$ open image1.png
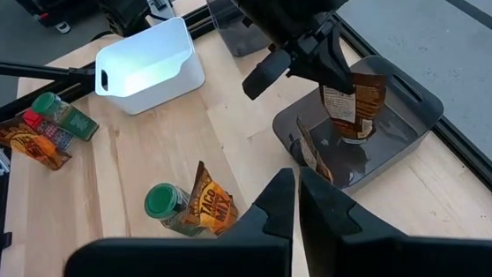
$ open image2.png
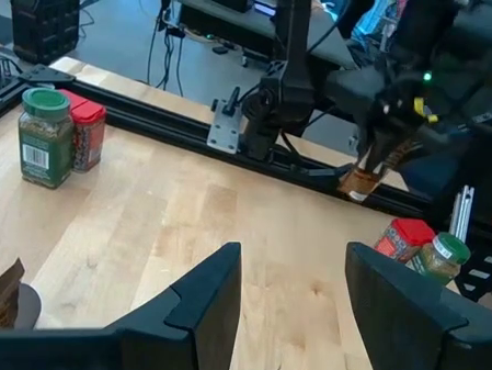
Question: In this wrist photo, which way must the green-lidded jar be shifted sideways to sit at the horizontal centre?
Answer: Right

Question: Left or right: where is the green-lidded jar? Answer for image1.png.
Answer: Left

